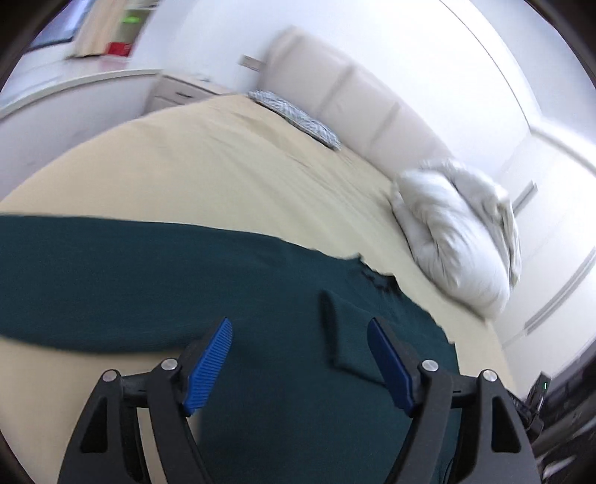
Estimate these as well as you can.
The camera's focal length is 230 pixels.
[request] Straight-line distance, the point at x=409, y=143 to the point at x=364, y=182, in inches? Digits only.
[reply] 34.0
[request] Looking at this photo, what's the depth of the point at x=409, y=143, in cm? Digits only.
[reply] 146.0
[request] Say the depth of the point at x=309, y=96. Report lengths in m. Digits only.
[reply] 1.285
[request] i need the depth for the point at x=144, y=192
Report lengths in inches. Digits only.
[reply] 8.9
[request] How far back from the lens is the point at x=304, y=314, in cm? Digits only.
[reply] 23.8
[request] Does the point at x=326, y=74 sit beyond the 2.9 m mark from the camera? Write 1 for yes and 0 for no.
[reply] 0
